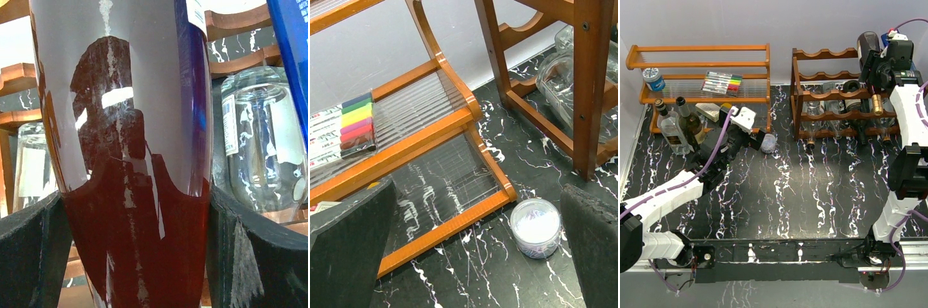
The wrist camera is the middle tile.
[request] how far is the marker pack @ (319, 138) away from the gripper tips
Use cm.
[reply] 27 cm.
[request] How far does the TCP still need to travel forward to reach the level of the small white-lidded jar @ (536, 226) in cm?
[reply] 6 cm.
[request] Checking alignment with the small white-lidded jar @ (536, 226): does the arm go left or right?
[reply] Right.
